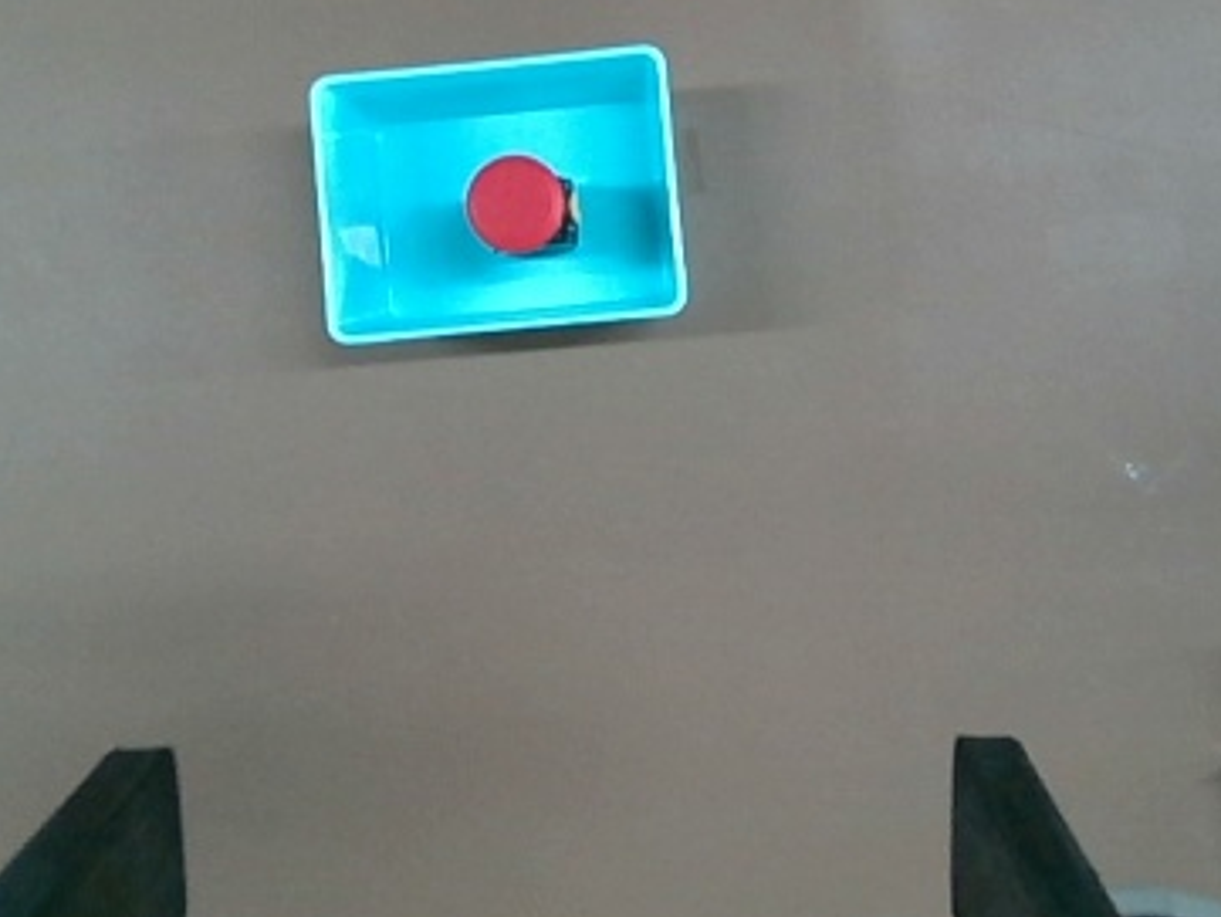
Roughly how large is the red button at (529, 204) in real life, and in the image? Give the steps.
Real span ≈ 3.8 cm
Edge pixels: (468, 204), (566, 204)
Apparent span = 566 - 468 = 98 px
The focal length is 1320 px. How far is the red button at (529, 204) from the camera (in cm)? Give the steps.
Depth = focal length × real span / apparent span = 1320 × 3.8 / 98 = 51.2 cm
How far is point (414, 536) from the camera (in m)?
0.586
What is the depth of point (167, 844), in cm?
14.7
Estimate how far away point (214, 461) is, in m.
0.590
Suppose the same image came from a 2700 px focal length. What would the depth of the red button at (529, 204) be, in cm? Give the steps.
Depth = focal length × real span / apparent span = 2700 × 3.8 / 98 = 104.7 cm
